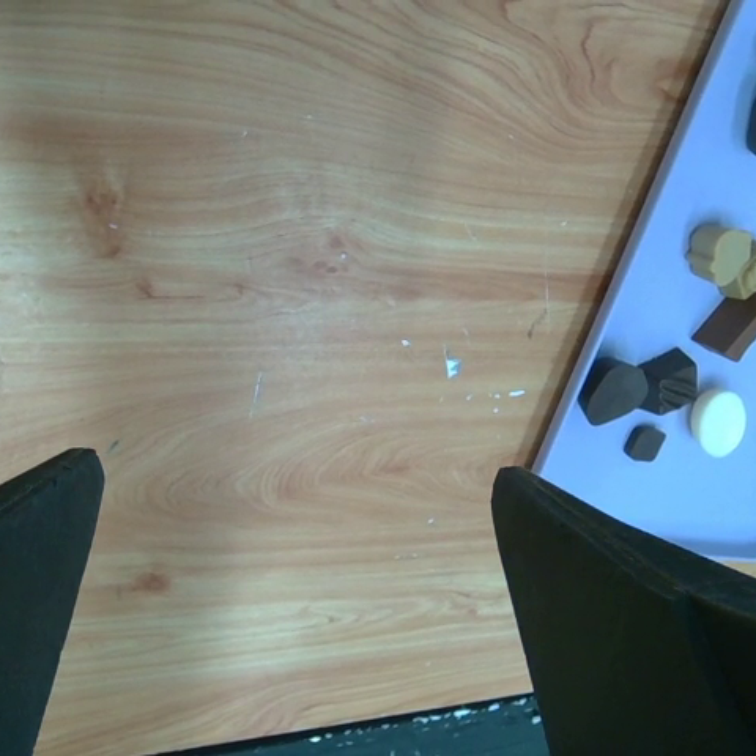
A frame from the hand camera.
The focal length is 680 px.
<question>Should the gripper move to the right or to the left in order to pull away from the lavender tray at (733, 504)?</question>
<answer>left</answer>
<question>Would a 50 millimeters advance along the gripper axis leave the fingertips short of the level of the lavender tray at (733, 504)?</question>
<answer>yes</answer>
